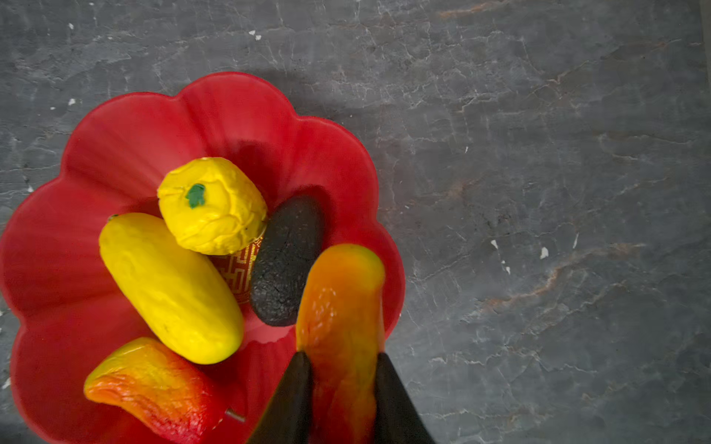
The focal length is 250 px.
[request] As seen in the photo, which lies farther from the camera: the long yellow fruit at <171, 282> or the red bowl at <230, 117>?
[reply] red bowl
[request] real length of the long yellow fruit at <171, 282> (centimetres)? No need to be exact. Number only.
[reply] 12
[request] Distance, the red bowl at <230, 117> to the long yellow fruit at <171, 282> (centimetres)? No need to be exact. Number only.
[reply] 12
